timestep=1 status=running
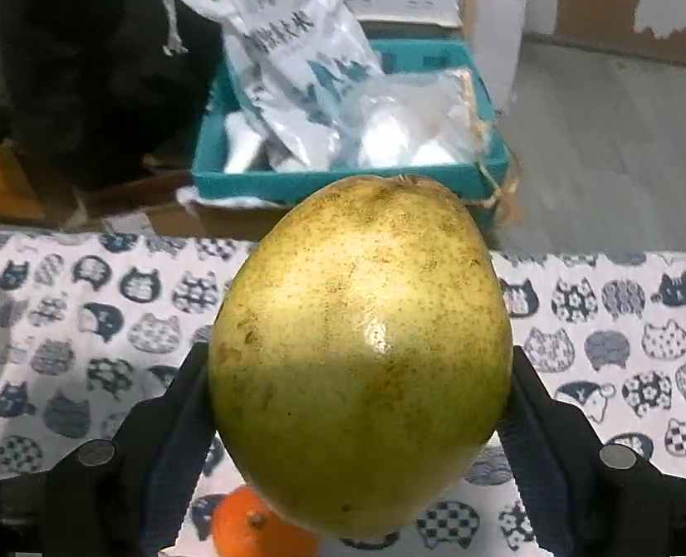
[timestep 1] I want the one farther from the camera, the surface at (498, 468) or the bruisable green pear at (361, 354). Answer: surface at (498, 468)
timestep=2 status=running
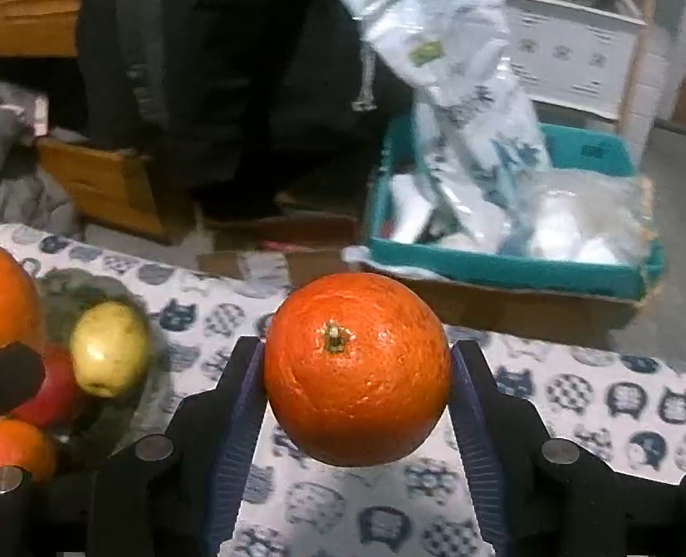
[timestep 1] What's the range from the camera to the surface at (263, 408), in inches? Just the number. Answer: 3.5
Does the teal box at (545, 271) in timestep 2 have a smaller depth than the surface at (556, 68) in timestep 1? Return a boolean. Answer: true
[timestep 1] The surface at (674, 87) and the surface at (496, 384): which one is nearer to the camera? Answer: surface at (496, 384)
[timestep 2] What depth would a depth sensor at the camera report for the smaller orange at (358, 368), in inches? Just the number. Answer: 3.9
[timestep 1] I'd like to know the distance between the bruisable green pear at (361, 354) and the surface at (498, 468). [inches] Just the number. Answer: 11.5
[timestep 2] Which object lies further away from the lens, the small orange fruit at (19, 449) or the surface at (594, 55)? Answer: surface at (594, 55)
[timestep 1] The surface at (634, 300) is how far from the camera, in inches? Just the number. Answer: 15.0
